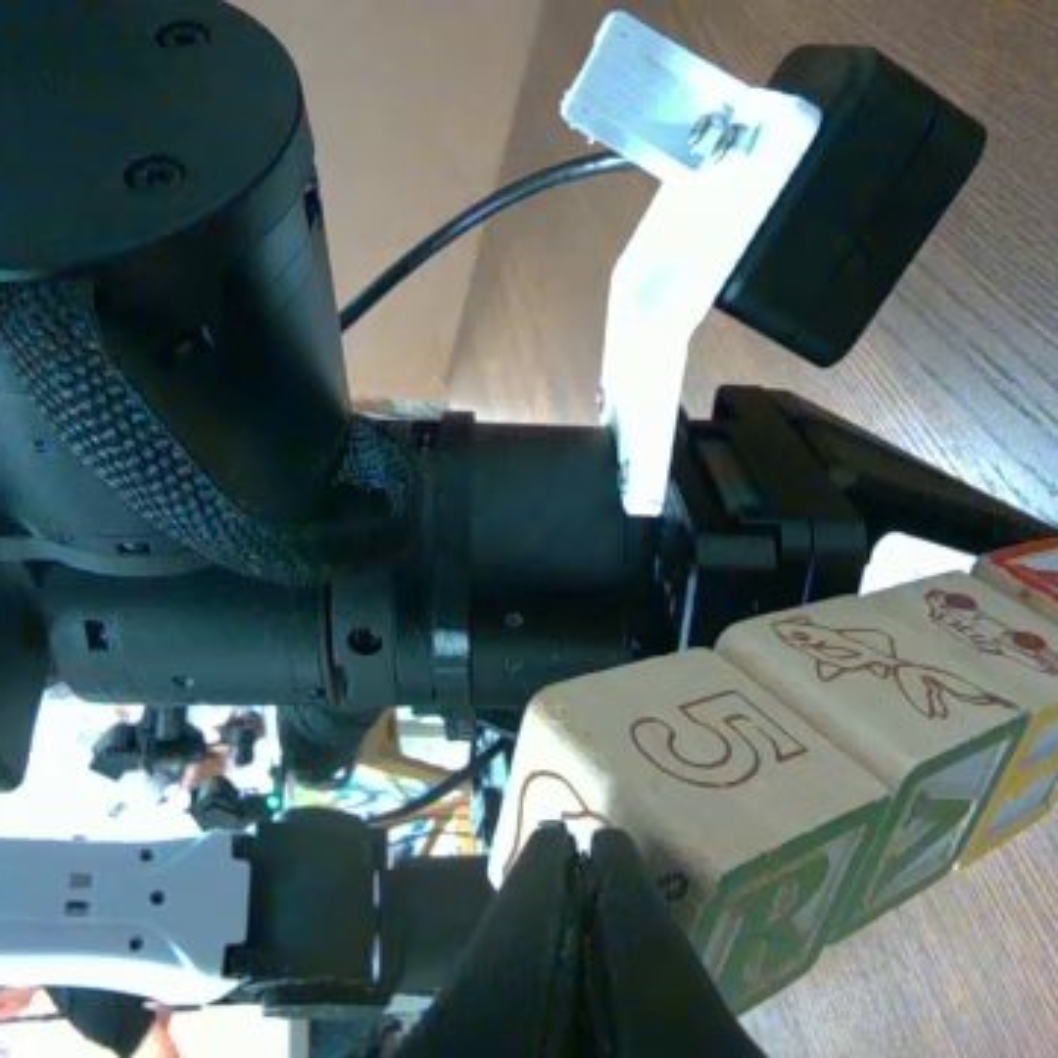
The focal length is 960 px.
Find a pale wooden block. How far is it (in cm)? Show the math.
Position in the image: (662, 750)
Endpoints: (524, 724), (837, 893)
Span in pixels = √((837 − 524)² + (893 − 724)²) = 356 px
Physical span ≈ 3.9 cm
Depth = focal length × physical span ÷ span in pixels = 960 × 3.9 ÷ 356 = 10.5 cm
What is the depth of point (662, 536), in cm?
16.5
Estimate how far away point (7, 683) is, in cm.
16.6
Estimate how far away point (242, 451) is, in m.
0.121
